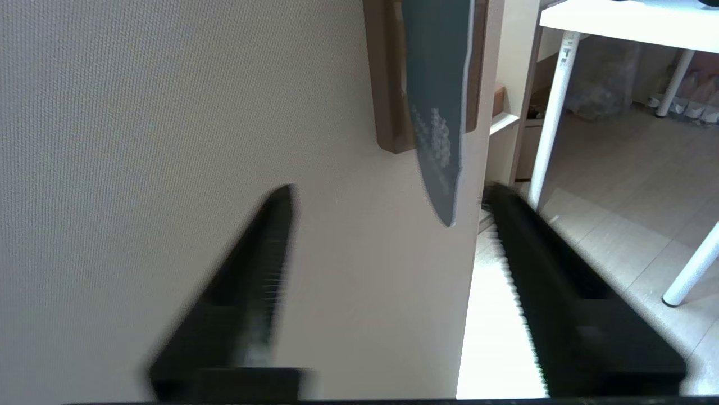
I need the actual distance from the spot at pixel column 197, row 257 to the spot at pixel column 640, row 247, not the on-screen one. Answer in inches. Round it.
54
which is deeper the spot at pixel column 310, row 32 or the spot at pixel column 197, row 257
spot at pixel column 197, row 257
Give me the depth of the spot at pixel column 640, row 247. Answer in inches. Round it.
46
